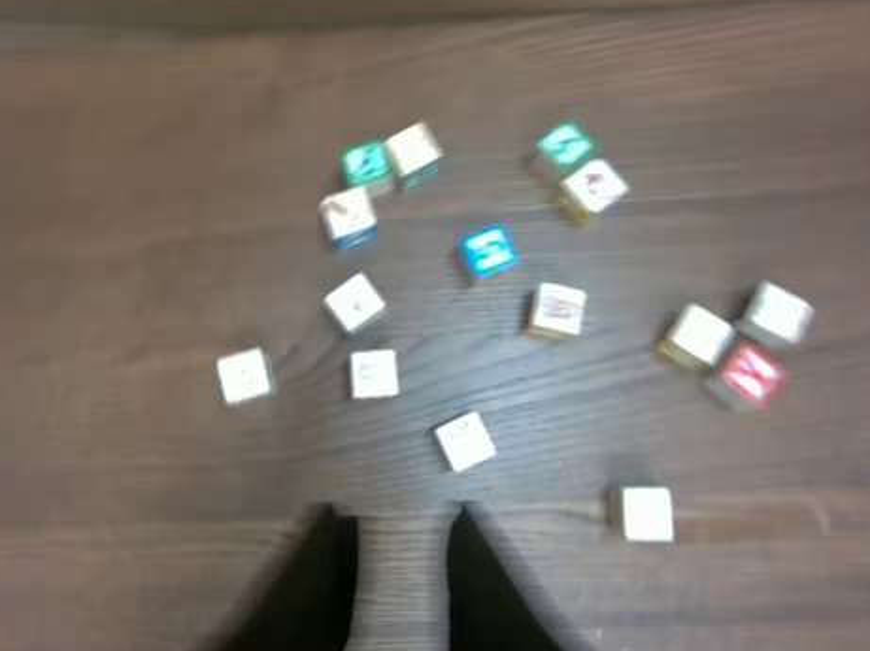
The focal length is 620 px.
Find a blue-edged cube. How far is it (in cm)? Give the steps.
Location: (487, 250)
Endpoints: (464, 261), (512, 242)
Size in pixels = √((512 − 464)² + (261 − 242)²) = 52 px
True size ≈ 3.6 cm
Depth = focal length × true size ÷ size in pixels = 620 × 3.6 ÷ 52 = 42.9 cm
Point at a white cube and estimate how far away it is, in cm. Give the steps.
Location: (463, 438)
Endpoints: (455, 419), (475, 463)
Size in pixels = √((475 − 455)² + (463 − 419)²) = 48 px
True size ≈ 3.1 cm
Depth = focal length × true size ÷ size in pixels = 620 × 3.1 ÷ 48 = 40.0 cm
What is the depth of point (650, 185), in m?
0.459
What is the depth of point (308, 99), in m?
0.481
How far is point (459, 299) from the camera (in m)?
0.447
